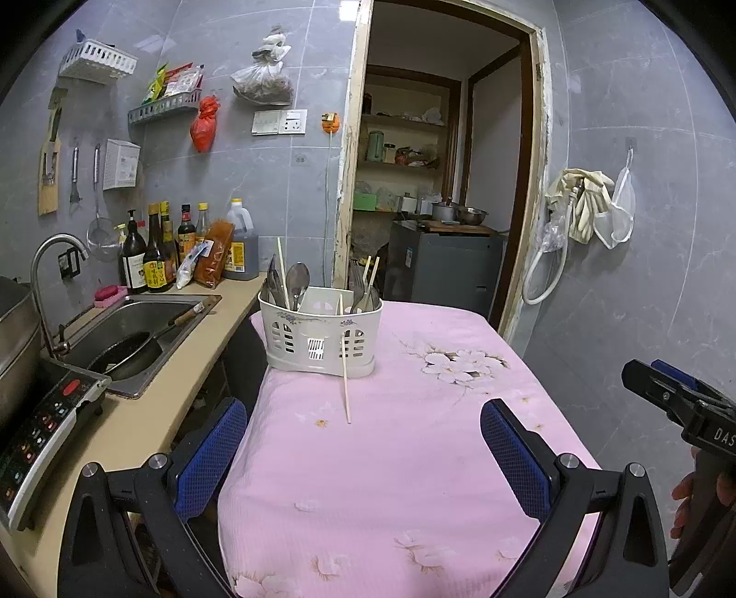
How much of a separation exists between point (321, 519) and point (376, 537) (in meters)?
0.058

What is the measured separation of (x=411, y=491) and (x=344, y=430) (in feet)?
0.409

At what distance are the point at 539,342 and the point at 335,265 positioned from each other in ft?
2.912

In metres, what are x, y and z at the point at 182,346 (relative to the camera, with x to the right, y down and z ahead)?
(-0.351, 0.051, 0.468)

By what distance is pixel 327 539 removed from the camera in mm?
211

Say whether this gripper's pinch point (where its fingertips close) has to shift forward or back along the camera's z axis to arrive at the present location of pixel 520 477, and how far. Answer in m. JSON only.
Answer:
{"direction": "back", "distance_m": 0.061}

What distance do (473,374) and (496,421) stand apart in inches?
17.27

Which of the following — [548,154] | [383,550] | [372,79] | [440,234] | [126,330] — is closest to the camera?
[383,550]

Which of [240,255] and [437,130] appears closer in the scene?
[240,255]

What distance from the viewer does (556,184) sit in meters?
0.761

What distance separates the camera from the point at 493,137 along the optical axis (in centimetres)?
133.8

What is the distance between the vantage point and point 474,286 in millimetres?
1425

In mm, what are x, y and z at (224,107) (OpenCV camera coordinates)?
(-451, -694, 643)

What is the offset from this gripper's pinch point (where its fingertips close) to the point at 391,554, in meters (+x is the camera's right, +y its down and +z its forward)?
(0.026, 0.185, 0.066)

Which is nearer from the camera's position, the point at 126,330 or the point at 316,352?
the point at 316,352

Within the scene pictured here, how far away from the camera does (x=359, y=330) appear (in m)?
0.418

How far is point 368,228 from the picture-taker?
2166 millimetres

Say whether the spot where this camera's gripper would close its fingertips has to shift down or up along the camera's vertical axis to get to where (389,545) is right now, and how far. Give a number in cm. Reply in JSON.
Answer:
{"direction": "down", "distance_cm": 18.0}

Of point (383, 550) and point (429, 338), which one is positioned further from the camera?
point (429, 338)

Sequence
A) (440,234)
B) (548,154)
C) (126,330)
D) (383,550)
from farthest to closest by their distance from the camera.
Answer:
(440,234) → (548,154) → (126,330) → (383,550)

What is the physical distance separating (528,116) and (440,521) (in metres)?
1.309

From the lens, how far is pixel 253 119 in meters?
0.678

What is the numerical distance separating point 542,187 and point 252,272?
1085 millimetres

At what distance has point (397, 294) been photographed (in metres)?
1.622

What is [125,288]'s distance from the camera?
25.77 inches

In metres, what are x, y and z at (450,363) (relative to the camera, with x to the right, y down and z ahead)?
(0.170, 0.083, 0.531)

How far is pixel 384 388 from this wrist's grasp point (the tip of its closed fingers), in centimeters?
32.7
